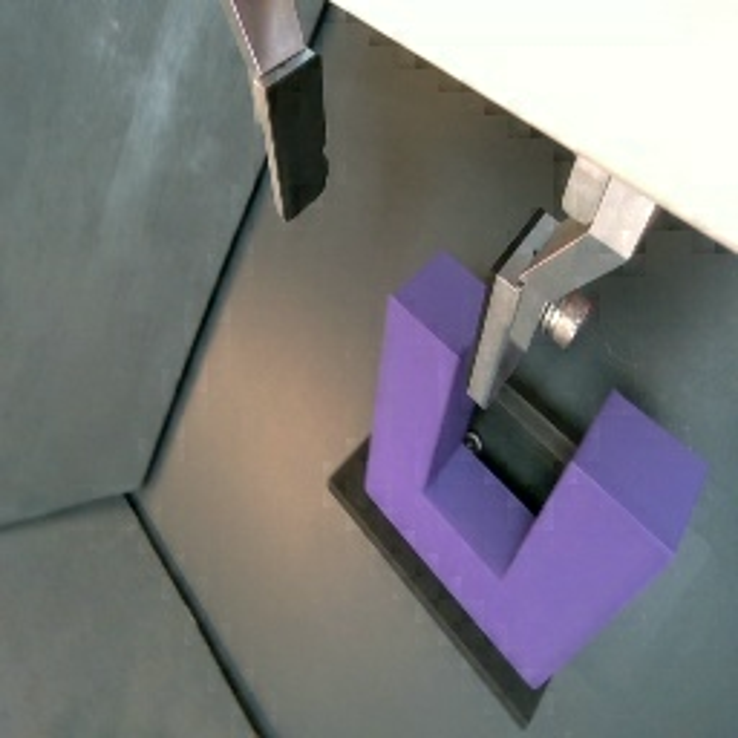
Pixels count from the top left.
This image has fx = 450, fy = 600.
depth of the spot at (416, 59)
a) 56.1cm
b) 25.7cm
b) 25.7cm
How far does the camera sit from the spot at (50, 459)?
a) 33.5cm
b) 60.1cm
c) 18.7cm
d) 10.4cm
a) 33.5cm
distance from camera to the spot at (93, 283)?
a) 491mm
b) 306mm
b) 306mm
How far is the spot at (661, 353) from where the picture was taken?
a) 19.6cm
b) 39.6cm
a) 19.6cm
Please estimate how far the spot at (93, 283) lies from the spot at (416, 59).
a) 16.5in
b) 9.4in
b) 9.4in
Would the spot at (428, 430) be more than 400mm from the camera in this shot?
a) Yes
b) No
b) No
